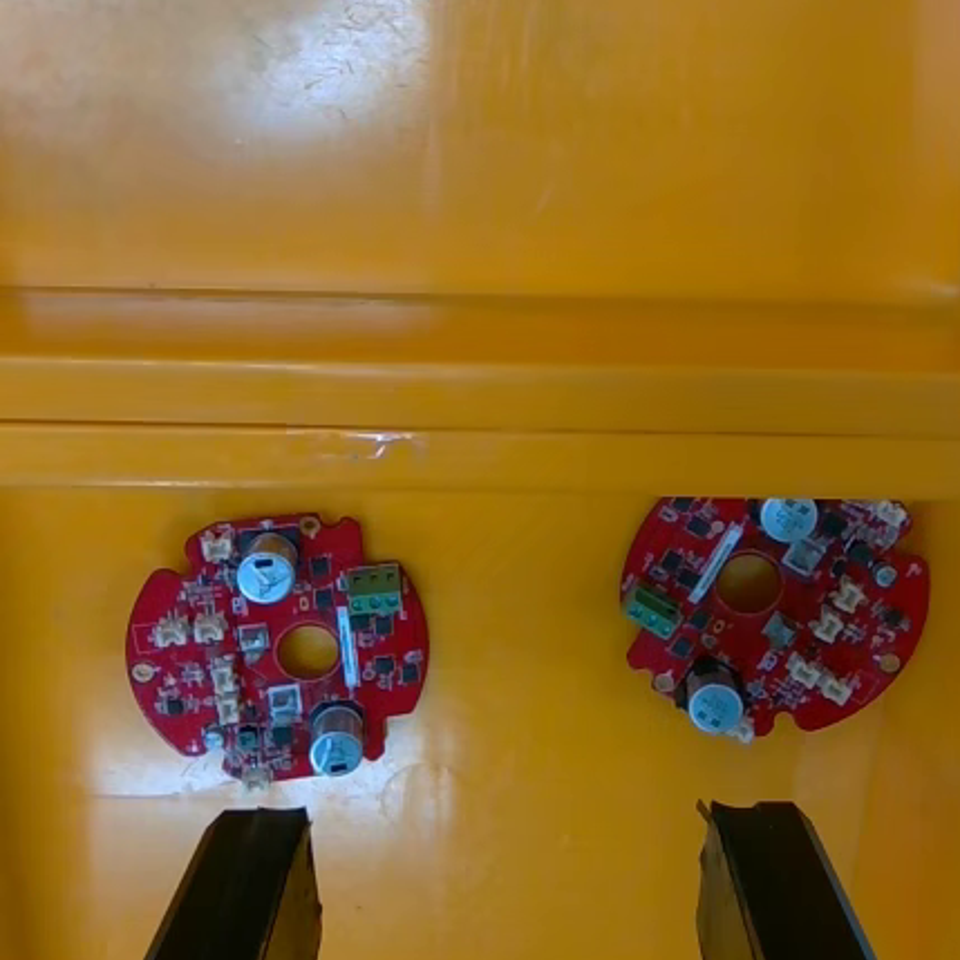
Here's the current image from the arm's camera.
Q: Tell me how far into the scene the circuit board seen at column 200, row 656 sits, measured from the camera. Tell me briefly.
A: Roughly 26.7cm from the viewpoint.
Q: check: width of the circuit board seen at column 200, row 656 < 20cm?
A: yes
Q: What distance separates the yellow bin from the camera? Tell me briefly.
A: About 24.1cm.
